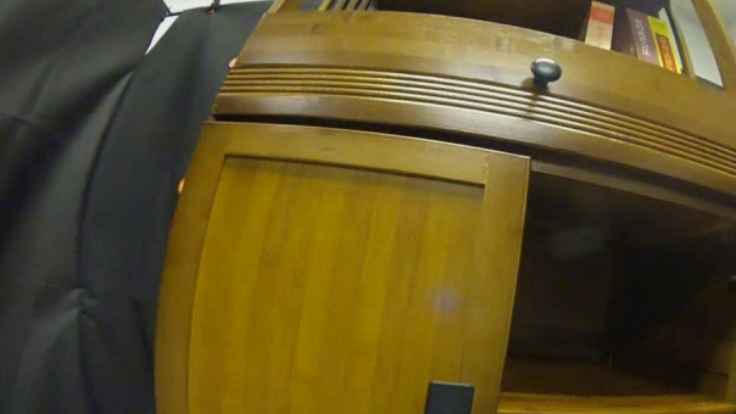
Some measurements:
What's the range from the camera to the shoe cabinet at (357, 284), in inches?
11.1 in
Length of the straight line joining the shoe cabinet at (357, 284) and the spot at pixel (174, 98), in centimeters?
96.6 cm
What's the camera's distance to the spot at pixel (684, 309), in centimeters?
35.5 cm
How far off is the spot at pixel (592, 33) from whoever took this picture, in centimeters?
48.3 cm
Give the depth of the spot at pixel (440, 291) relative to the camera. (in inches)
10.7 in
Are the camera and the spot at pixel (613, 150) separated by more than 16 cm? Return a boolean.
true
